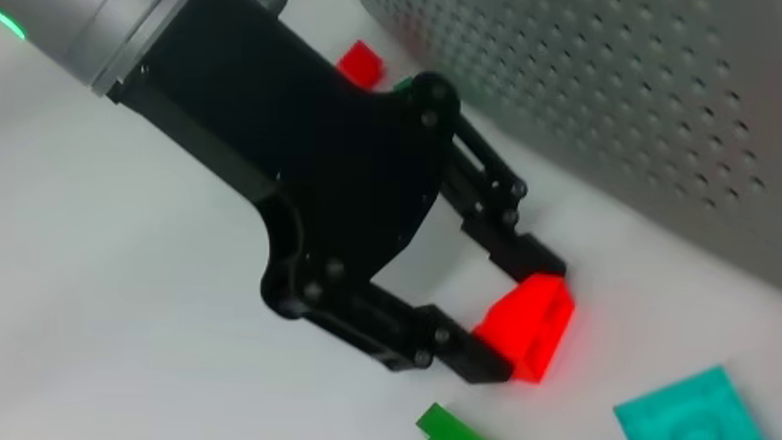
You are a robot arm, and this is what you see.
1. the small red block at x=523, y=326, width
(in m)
0.021
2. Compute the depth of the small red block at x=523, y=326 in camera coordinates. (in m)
0.326
